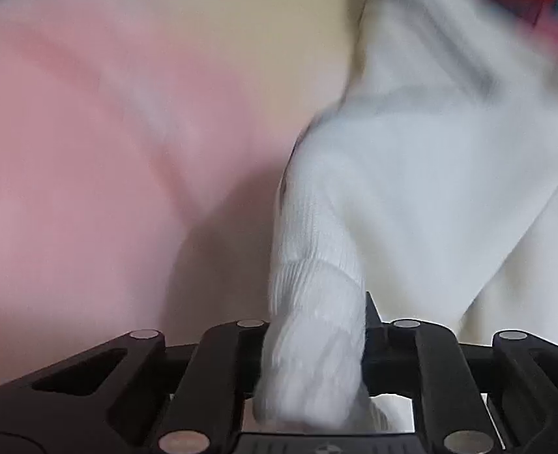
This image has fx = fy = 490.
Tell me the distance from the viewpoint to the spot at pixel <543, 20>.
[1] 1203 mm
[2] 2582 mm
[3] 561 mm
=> 1
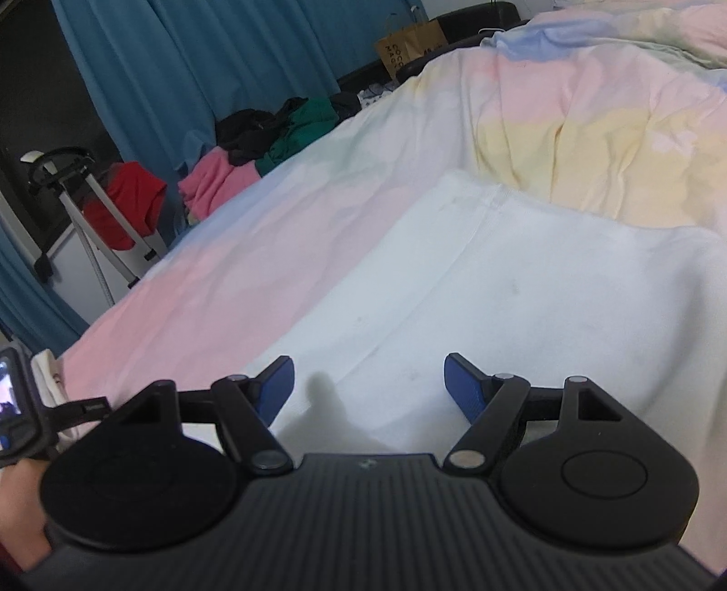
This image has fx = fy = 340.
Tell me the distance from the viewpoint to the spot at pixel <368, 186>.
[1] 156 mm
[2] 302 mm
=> 2
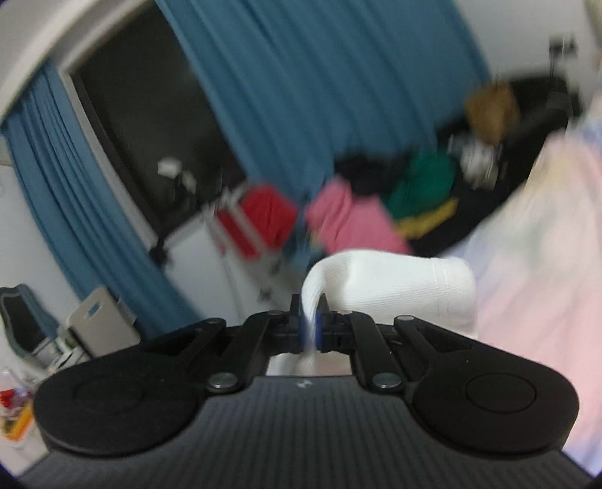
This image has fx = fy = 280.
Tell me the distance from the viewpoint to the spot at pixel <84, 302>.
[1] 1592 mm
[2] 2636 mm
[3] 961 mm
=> 3
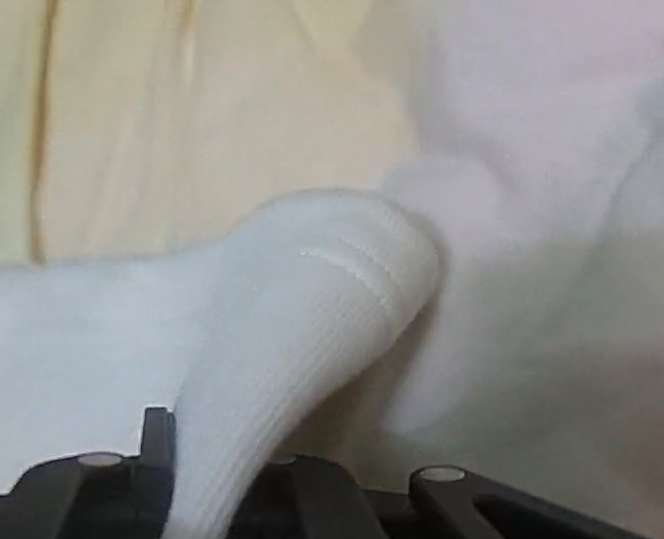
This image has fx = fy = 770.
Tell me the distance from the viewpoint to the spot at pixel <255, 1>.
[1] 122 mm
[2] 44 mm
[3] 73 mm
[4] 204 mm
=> 4
